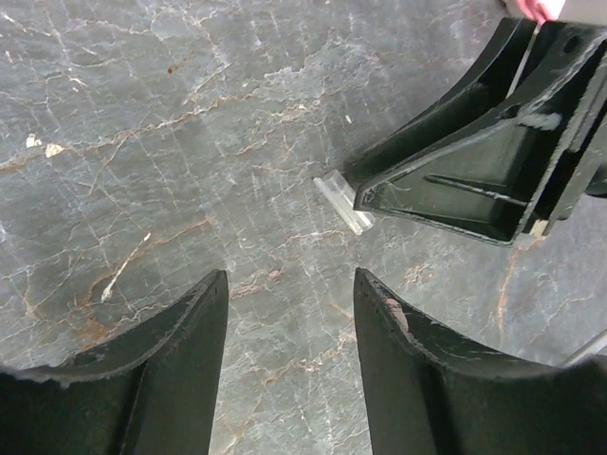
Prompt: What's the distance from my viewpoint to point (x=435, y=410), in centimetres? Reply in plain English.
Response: It's 6.2 cm away.

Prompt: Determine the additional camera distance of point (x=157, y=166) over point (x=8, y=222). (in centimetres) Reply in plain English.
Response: Point (x=157, y=166) sits 3.5 cm further back.

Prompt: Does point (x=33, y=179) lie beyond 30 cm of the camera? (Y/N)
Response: N

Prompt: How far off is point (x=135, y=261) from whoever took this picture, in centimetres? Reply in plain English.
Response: The camera is 17.1 cm from point (x=135, y=261).

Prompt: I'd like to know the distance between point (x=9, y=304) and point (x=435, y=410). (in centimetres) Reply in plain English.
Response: ~15.0 cm

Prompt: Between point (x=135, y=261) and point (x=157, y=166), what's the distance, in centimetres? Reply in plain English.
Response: I'd say 4.3 cm.

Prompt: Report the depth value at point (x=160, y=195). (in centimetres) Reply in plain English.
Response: Point (x=160, y=195) sits about 18.0 cm away.

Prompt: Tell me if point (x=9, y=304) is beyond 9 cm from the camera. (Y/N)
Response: Y

